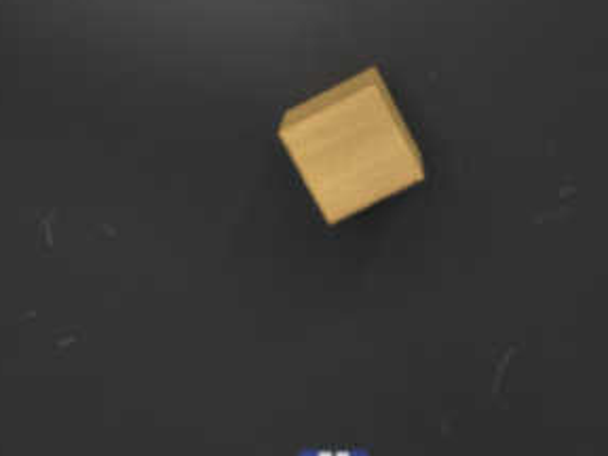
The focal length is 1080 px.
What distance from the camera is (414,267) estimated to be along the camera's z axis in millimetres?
236

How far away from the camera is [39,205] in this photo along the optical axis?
236 millimetres

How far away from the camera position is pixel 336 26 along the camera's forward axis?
22.0 centimetres

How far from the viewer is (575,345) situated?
23.9 cm

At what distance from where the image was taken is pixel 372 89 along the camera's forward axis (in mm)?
203

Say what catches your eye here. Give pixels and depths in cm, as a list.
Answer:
- cube (351, 146): 20.7 cm

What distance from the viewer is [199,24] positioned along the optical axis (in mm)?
222
